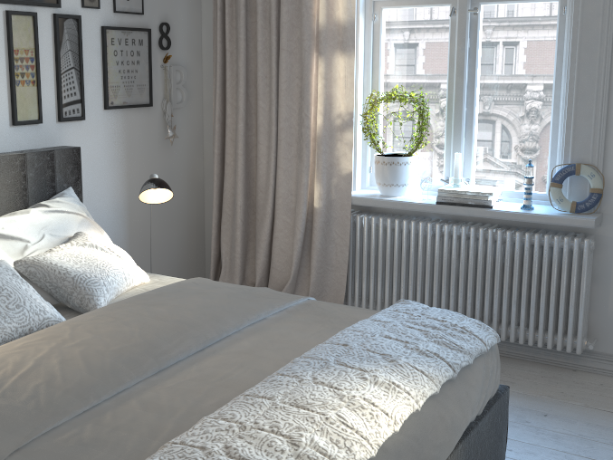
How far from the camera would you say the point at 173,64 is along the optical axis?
176 inches

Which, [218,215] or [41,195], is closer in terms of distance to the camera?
[41,195]

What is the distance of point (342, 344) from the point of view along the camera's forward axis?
7.80ft

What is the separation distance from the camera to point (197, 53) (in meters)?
4.66

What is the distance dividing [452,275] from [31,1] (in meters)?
2.37

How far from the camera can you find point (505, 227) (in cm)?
392

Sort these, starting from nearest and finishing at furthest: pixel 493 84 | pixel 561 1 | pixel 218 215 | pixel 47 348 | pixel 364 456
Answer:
pixel 364 456 → pixel 47 348 → pixel 561 1 → pixel 493 84 → pixel 218 215

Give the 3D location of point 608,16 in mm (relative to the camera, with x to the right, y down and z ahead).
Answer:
(1320, -934, 3586)

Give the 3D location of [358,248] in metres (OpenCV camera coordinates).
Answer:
(0.27, 0.10, 4.25)

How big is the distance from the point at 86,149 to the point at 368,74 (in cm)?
152

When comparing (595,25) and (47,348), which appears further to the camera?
(595,25)

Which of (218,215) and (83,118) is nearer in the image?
(83,118)

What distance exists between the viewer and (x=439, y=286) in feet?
13.5

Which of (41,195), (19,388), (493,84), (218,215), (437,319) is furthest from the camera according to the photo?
(218,215)

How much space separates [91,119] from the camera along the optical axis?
13.0ft

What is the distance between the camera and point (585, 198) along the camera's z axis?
377 cm

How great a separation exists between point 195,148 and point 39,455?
3075 mm

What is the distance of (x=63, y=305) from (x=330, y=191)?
1653 mm

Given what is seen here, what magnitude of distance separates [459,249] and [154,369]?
2.15 m

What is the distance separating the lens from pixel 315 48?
4099 millimetres

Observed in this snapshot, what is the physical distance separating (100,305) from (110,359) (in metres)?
0.65

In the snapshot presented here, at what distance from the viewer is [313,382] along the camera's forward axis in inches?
82.7

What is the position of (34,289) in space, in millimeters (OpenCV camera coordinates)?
(-988, 216, 2870)
